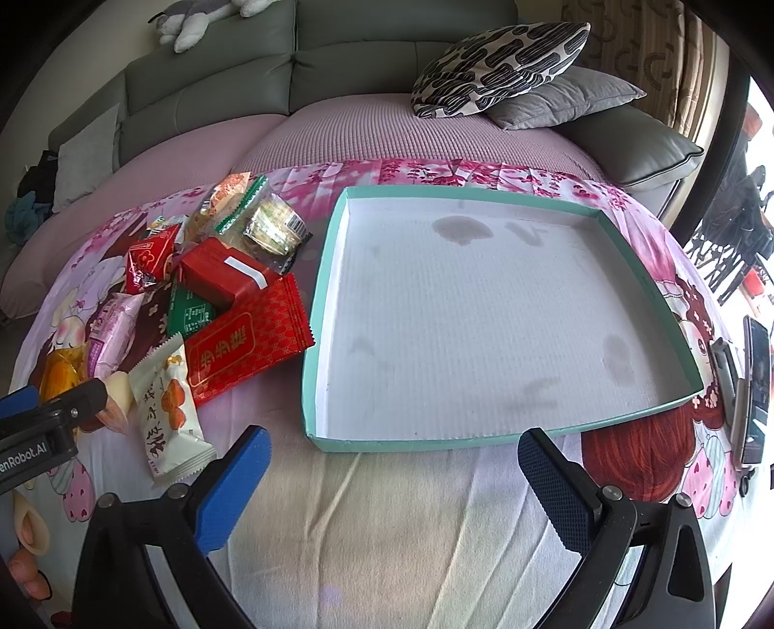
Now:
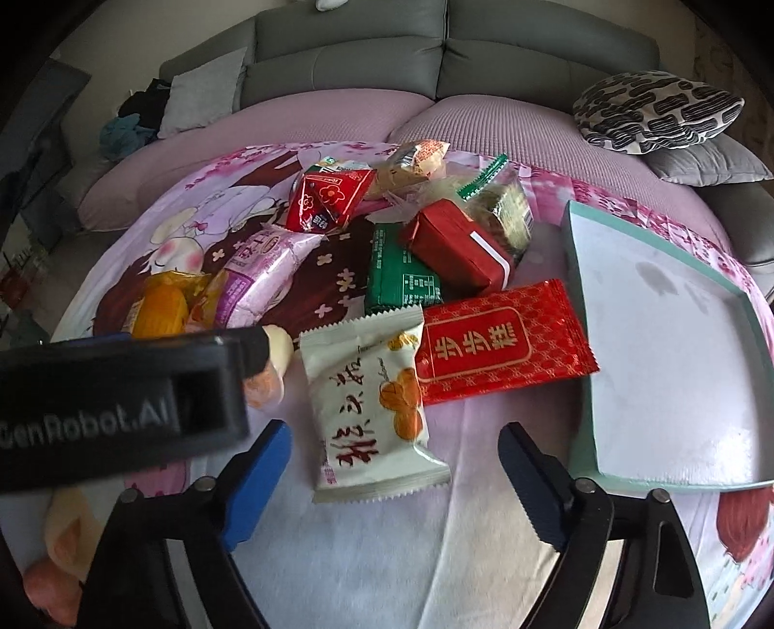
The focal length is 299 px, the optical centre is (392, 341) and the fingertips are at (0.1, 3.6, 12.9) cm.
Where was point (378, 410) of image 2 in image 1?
[162, 413]
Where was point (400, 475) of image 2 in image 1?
[188, 458]
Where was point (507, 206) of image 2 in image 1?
[259, 223]
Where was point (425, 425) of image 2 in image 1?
[192, 417]
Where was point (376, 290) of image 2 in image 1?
[169, 327]
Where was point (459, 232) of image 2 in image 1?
[213, 263]
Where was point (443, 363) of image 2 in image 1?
[204, 370]
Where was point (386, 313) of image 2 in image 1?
[164, 344]
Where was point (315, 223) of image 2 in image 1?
[147, 282]
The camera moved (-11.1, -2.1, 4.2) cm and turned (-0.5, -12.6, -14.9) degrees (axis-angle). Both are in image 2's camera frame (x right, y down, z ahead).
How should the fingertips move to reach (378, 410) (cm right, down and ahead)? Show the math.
Same point in image 1: (162, 413)
Lens distortion: too large to triangulate
Estimated depth: about 12.8 cm
Right of the camera = (x - centre x) * depth / focal length = (378 - 392) * 12.8 / 299 = -0.6 cm
Down from the camera = (y - centre y) * depth / focal length = (410 - 341) * 12.8 / 299 = 3.0 cm
From the fingertips = (right, down, depth) - fingertips = (-0.6, 3.0, 12.8) - (0.1, 3.6, 12.9) = (-0.7, -0.6, -0.1) cm
Is that point where the fingertips would close? yes
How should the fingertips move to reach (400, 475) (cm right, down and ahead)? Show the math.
Same point in image 1: (188, 458)
Lens distortion: too large to triangulate
Estimated depth: about 12.5 cm
Right of the camera: about 0.4 cm
Down from the camera: about 6.1 cm
From the fingertips = (right, down, depth) - fingertips = (0.4, 6.1, 12.5) - (0.1, 3.6, 12.9) = (0.3, 2.5, -0.4) cm
Is that point where the fingertips would close? no
